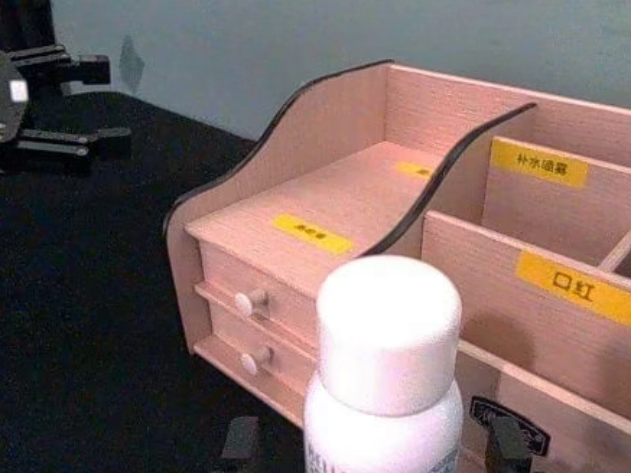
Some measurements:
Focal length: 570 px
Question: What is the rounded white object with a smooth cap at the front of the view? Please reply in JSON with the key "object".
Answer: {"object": "bottle"}

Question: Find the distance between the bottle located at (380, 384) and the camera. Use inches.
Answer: 5.2

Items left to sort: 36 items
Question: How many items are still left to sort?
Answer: 36 items

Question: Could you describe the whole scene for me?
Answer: A light wooden desktop organizer with open compartments and two small drawers sits on a black surface, with yellow labels carrying Chinese text stuck on it. A white capped bottle is in the foreground, and black mechanical parts are visible at the left against a pale wall.

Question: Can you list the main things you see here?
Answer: White bottle, wooden organizer with drawers, yellow labels, black gripper parts

